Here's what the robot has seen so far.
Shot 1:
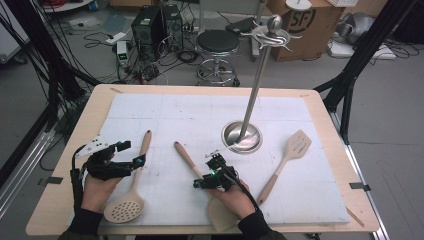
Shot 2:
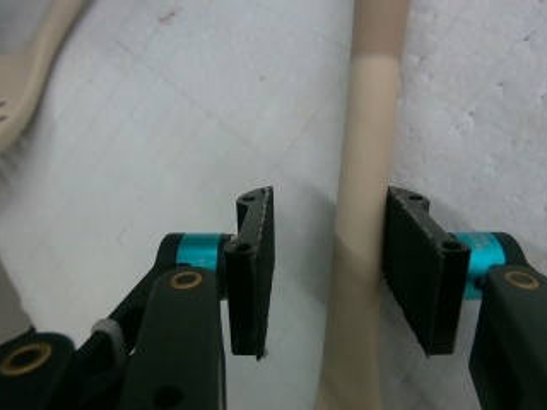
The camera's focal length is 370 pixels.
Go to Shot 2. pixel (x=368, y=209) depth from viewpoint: 9 centimetres
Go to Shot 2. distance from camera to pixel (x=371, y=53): 11 centimetres
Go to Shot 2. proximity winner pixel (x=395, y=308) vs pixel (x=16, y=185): Pixel (x=395, y=308)
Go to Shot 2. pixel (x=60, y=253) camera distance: 17 centimetres
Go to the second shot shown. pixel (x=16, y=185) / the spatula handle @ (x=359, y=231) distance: 19 centimetres
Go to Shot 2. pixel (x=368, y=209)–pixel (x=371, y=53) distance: 5 centimetres
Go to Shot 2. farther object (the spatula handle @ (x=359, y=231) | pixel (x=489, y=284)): The spatula handle @ (x=359, y=231)
